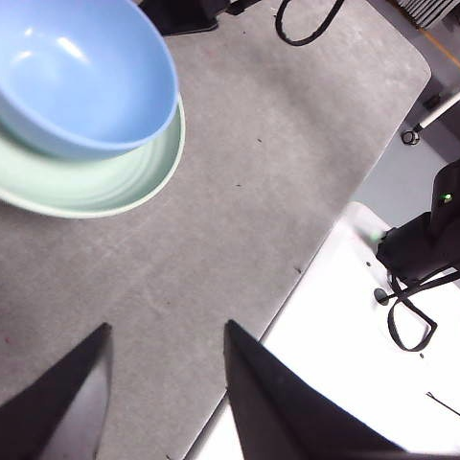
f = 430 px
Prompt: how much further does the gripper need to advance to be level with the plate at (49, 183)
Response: Counting only the direction the gripper points, the plate at (49, 183) is ahead of the jaw tips by 23.3 cm.

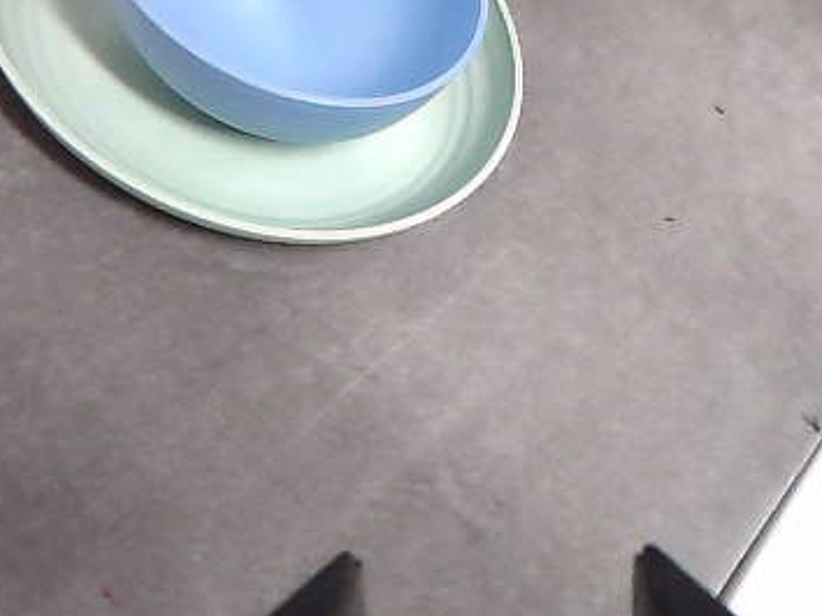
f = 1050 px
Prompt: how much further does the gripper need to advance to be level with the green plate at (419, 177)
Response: Counting only the direction the gripper points, the green plate at (419, 177) is ahead of the jaw tips by 29.5 cm.

